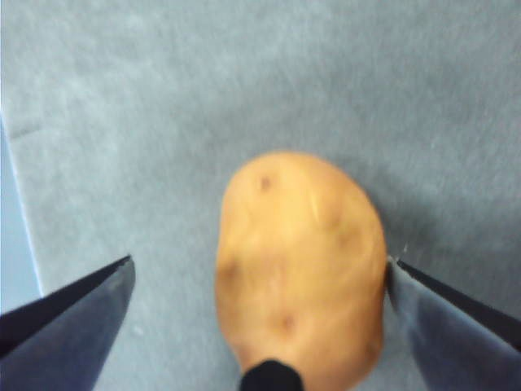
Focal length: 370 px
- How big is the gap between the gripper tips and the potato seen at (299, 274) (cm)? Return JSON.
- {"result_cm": 3.0}
